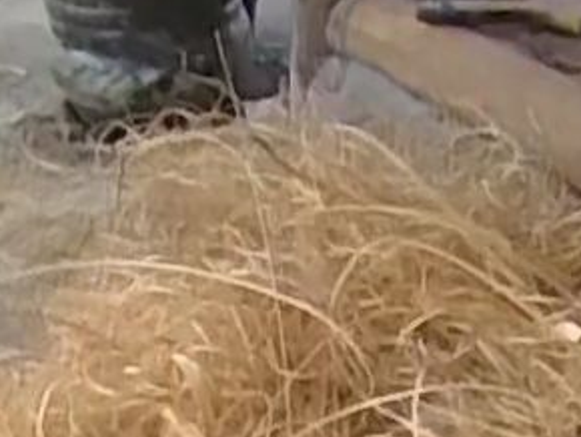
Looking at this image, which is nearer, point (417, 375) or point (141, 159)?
point (417, 375)

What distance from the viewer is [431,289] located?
902 mm

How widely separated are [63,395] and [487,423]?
0.881ft

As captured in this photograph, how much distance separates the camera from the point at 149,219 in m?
1.147

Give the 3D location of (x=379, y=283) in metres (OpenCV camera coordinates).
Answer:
(0.061, 0.044, 0.908)

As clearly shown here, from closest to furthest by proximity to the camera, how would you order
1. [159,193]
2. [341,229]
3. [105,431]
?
[105,431] < [341,229] < [159,193]

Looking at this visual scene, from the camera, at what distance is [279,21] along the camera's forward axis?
6.259 feet

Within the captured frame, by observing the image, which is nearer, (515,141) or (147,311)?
(147,311)

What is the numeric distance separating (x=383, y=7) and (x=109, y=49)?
1.064ft

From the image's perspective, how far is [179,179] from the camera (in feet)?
3.636

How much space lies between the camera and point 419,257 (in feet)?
2.935

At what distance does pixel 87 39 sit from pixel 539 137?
58.6 centimetres

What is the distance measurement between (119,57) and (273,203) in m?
0.515

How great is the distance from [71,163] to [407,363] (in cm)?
69.7

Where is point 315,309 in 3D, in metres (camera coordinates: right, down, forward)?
(0.017, 0.063, 0.919)

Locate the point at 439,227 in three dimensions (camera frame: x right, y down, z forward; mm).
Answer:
(99, 6, 885)

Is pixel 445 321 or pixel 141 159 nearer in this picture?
pixel 445 321

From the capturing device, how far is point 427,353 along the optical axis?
88.4 centimetres

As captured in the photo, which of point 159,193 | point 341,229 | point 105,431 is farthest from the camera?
point 159,193

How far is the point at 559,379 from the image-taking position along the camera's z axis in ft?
2.635

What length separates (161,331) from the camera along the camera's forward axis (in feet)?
2.969

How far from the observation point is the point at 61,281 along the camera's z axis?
42.48 inches

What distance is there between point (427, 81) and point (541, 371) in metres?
0.426
